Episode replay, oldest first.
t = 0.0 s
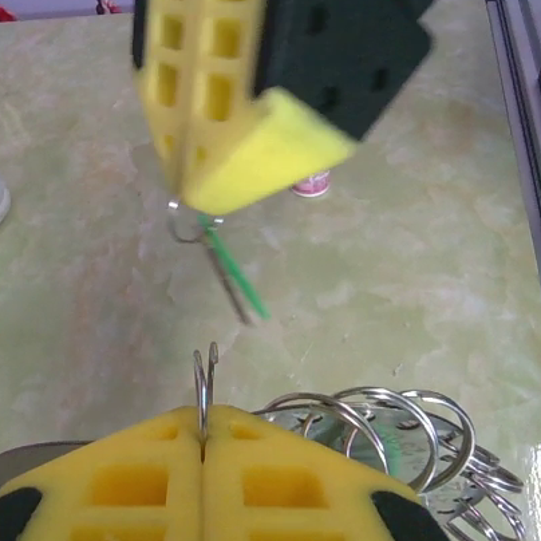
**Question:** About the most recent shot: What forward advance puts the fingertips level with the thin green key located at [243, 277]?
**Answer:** 0.213 m.

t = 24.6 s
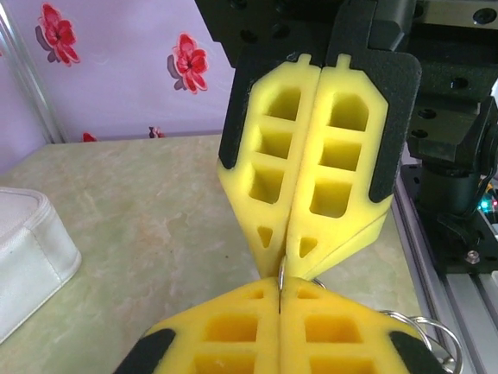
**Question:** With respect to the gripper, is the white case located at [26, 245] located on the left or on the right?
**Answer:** Left.

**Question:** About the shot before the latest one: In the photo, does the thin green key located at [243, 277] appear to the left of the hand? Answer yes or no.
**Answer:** No.

